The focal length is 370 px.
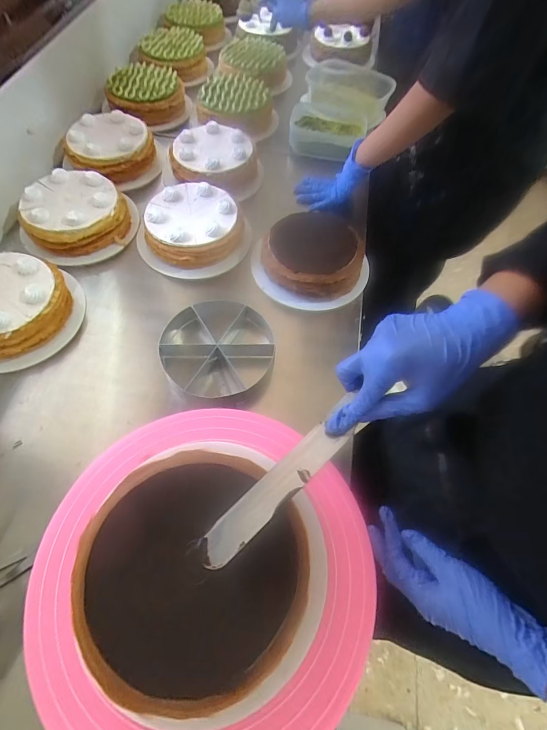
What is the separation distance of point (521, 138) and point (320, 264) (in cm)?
35.9

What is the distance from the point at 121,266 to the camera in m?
0.694

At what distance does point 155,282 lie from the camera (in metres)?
0.671

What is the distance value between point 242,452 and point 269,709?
201 mm

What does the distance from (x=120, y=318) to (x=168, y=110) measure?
0.590 meters

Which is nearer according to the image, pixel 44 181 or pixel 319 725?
pixel 319 725

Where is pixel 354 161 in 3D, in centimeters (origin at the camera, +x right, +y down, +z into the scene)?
(15.1, -37.9, 69.1)

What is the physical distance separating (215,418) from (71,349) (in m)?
0.335

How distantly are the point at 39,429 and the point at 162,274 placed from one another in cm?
32.4

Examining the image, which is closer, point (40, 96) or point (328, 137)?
point (40, 96)

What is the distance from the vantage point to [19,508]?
477 mm

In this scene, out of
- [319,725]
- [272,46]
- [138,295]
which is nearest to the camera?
[319,725]

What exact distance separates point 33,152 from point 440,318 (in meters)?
0.827

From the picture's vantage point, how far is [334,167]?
0.864 m

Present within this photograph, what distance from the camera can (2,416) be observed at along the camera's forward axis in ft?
1.750

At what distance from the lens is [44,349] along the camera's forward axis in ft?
1.886

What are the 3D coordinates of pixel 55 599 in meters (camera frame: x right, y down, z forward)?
(-0.186, 0.201, 0.318)

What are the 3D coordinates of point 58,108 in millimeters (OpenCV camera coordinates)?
(-441, -526, 761)

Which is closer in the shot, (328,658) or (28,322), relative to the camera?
(328,658)

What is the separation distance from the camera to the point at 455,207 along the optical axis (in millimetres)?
700

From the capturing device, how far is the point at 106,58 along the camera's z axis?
966 mm

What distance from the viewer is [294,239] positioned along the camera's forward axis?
2.204 ft

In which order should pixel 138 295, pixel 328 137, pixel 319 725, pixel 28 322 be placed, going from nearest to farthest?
pixel 319 725, pixel 28 322, pixel 138 295, pixel 328 137
